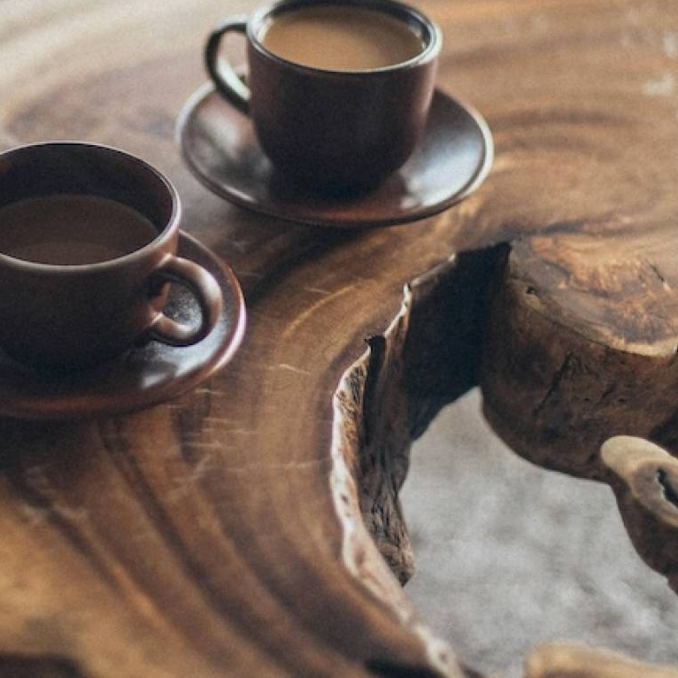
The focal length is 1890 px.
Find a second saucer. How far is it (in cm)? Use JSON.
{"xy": [288, 200], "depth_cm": 88.2}
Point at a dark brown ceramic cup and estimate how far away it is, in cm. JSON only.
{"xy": [77, 290], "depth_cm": 72.4}
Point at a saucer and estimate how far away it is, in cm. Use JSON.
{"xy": [36, 391], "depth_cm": 74.2}
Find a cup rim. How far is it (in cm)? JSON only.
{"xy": [58, 267], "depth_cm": 72.1}
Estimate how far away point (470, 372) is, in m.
0.924
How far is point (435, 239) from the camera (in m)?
0.884
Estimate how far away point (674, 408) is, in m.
0.876
